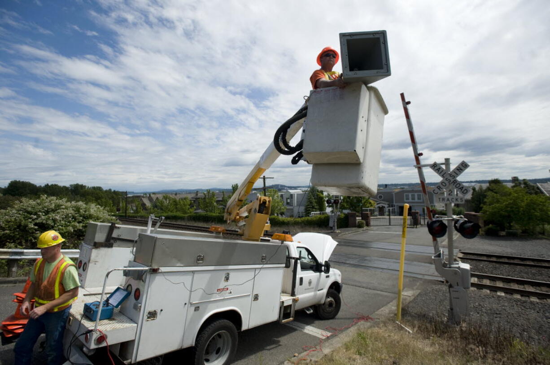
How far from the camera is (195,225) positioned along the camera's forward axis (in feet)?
102

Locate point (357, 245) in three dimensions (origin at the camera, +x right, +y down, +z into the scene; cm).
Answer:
(493, 375, 1761)

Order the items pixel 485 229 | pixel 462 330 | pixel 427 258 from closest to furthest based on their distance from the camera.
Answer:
1. pixel 462 330
2. pixel 427 258
3. pixel 485 229

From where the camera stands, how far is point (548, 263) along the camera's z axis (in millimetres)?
11938

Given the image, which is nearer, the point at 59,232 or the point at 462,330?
the point at 462,330

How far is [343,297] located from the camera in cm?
805

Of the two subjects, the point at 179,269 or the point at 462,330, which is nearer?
the point at 179,269

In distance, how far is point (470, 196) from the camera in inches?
260

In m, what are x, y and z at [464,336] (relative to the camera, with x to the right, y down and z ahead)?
(3.29, 2.67, 5.10)

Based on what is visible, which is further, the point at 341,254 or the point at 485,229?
the point at 485,229

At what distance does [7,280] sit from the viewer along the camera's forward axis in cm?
754

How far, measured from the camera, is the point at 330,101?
10.3 feet

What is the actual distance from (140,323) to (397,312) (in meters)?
5.18

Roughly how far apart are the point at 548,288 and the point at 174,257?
11.0m

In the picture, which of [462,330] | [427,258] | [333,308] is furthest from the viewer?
[427,258]

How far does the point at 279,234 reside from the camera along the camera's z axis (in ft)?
19.1

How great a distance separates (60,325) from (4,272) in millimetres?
6531

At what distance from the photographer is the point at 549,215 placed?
1897 cm

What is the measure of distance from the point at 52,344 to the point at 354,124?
4305 millimetres

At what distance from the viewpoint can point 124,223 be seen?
32.2m

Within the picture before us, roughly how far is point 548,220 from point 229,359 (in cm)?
2373

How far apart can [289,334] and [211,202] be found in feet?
129

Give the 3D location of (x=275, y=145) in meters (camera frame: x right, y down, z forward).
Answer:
(0.00, -0.52, 4.15)
